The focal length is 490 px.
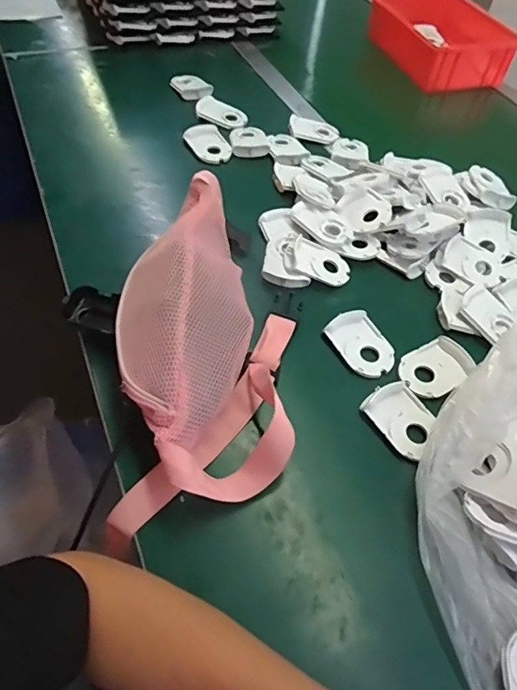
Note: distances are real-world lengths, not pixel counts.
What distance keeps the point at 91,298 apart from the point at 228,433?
0.22 m

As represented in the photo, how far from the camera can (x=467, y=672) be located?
361mm

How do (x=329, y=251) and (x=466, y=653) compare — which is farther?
(x=329, y=251)

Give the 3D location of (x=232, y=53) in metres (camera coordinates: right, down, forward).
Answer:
(-0.054, -0.597, 1.003)

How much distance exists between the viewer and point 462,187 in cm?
71.2

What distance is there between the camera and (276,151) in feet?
2.52

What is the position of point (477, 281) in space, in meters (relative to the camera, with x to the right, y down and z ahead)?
(0.273, -0.079, 0.611)

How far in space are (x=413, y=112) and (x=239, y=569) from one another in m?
1.36

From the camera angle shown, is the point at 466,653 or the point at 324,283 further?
the point at 324,283

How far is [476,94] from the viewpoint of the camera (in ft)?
3.26

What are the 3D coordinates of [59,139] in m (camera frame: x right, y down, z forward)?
(-0.296, -0.306, 0.730)

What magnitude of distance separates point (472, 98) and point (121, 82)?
0.71 metres

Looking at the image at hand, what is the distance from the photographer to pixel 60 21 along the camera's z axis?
3.491 ft

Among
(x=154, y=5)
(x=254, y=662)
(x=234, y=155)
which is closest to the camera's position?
(x=254, y=662)

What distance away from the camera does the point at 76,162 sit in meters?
0.69

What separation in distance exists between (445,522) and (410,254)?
0.35 metres

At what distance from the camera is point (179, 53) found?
0.99 metres

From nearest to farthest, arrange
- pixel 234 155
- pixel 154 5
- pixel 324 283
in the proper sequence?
1. pixel 324 283
2. pixel 234 155
3. pixel 154 5

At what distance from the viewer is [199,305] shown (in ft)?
1.53

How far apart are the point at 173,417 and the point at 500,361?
11.39 inches

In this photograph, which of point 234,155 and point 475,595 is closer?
point 475,595

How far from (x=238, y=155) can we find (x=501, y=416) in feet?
1.81

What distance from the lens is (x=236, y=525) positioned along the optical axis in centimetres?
42.0
